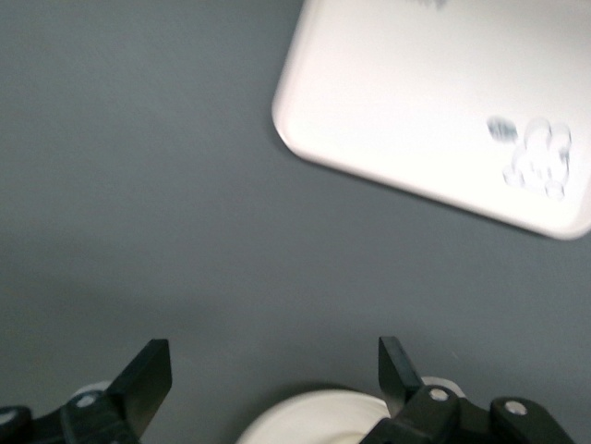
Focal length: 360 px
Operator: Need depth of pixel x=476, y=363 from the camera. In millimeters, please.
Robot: around 337 mm
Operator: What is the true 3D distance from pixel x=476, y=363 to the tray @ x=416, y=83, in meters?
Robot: around 0.266 m
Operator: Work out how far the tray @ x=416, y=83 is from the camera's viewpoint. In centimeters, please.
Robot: around 32.0 cm
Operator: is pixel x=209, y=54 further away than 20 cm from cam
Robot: yes
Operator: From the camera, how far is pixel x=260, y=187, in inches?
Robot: around 12.9 in
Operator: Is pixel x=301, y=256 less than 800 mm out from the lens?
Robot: yes
